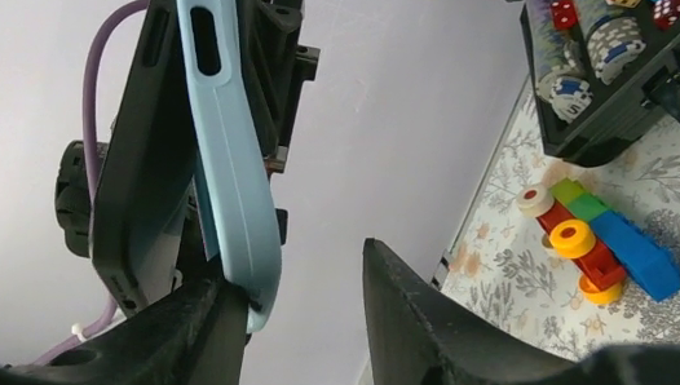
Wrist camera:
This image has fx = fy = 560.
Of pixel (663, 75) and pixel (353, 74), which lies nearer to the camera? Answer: pixel (663, 75)
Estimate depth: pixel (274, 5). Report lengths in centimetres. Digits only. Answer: 30.5
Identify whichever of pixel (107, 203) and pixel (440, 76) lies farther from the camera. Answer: pixel (440, 76)
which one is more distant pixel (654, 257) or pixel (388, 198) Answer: pixel (388, 198)
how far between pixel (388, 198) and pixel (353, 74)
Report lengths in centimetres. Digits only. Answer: 17.0
